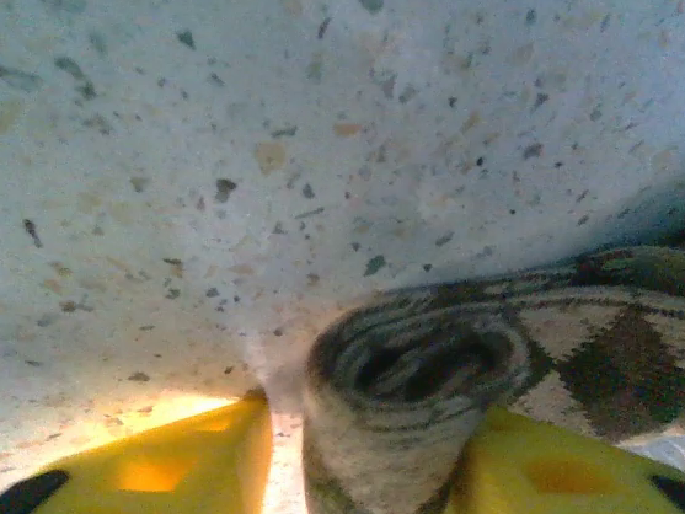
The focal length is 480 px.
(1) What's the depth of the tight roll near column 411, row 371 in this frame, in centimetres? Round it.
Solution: Depth: 8 centimetres.
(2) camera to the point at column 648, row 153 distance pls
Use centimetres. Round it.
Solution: Depth: 8 centimetres.
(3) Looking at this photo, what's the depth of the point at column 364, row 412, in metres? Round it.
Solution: About 0.07 metres.
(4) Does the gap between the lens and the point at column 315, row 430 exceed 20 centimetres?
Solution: no
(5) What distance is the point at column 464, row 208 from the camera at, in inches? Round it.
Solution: Around 3 inches.
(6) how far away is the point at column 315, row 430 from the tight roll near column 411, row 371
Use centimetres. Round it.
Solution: I get 2 centimetres.
